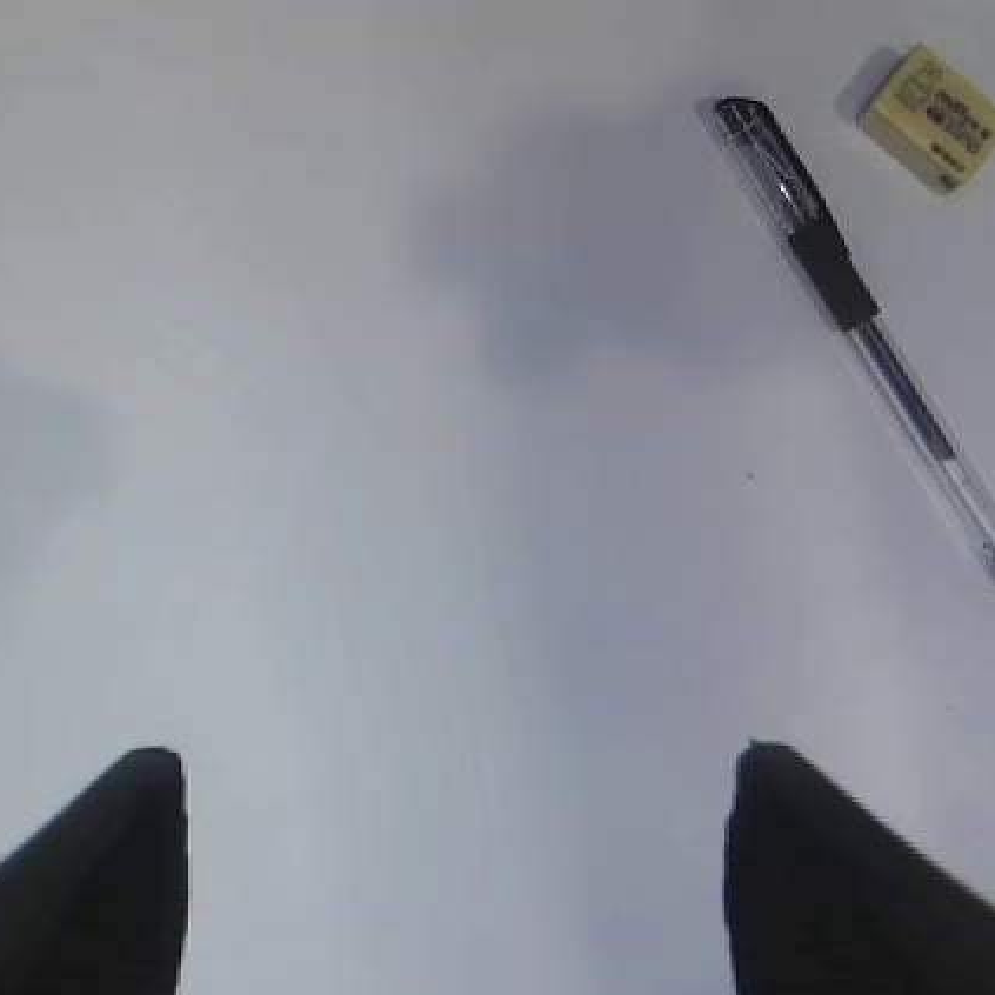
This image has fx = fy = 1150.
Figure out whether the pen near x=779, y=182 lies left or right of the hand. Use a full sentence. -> To grasp the pen near x=779, y=182, the jaws have to slide right.
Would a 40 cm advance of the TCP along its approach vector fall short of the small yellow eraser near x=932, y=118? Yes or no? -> No.
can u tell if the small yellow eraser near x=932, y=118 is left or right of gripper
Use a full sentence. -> The side of the gripper that the small yellow eraser near x=932, y=118 is on is the right.
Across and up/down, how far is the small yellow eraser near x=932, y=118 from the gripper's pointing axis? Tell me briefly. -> It's 124 mm right and 63 mm up.
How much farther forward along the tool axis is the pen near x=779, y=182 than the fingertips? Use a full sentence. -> Measured along the approach axis, the fingertips are short of the pen near x=779, y=182 by 214 mm.
